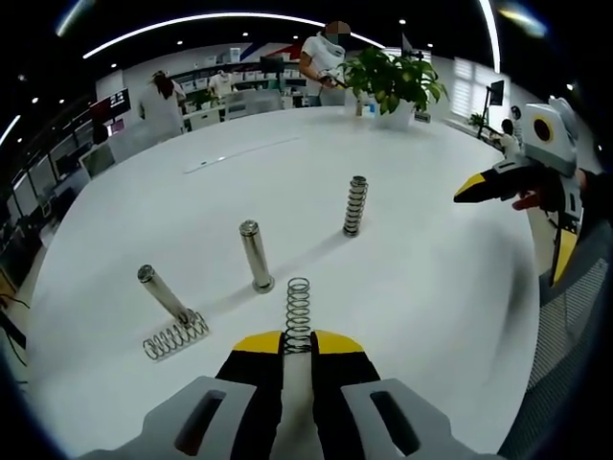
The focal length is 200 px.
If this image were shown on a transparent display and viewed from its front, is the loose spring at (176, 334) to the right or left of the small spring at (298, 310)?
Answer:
Left
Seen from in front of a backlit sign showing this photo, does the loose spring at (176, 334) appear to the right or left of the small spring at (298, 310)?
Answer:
Left
